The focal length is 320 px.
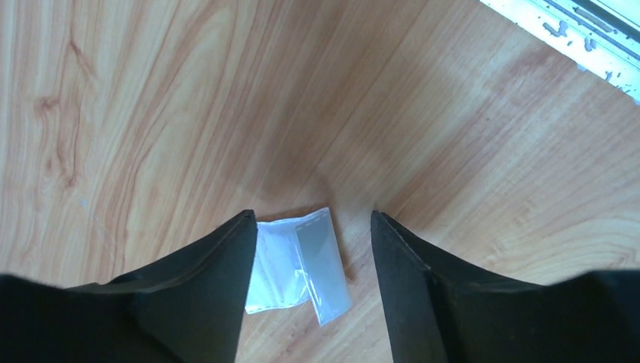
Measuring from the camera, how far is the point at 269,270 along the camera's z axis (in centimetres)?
16.2

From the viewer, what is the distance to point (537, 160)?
0.409ft

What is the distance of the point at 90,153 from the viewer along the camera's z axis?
173mm

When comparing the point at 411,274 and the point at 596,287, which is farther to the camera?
the point at 411,274

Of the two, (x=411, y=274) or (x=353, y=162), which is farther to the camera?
(x=353, y=162)

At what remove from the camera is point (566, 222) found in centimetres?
13.1

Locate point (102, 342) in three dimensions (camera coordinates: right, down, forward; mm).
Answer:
(-33, 25, 49)

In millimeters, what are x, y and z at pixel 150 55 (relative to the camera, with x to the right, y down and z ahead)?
(-75, -56, 145)

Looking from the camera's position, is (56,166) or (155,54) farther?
(56,166)

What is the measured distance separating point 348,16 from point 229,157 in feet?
0.267

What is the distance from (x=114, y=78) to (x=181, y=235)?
87 mm

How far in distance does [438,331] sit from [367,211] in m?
0.081

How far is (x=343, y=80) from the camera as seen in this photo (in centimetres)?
13.0

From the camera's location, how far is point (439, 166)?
5.26 inches

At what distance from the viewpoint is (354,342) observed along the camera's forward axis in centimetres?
18.1

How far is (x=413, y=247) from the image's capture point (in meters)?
0.097

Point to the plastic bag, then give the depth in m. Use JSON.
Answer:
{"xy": [298, 265], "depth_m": 0.156}

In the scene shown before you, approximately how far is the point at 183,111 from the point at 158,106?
0.042 ft
